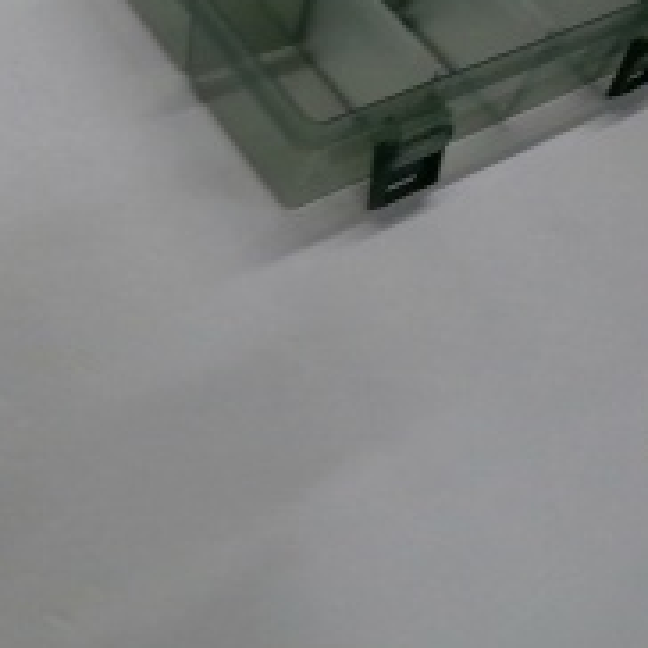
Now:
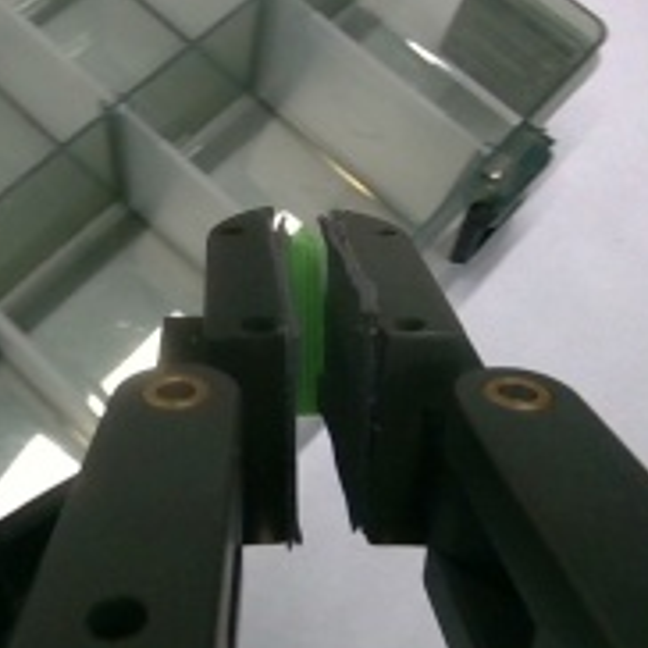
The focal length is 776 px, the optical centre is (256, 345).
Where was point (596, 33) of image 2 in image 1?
out of view
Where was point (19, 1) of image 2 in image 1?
out of view
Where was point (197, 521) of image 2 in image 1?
on the gripper
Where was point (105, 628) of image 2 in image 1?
on the gripper
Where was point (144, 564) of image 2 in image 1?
on the gripper
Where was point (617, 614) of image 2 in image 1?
on the gripper
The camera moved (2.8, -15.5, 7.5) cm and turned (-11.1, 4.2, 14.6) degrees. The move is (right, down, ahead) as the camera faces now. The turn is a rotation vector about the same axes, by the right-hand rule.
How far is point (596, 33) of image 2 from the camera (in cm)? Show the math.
Match in image 1: out of view, so can't triangulate
Depth: about 17.9 cm
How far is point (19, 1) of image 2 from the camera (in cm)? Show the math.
Match in image 1: out of view, so can't triangulate
Depth: about 21.2 cm
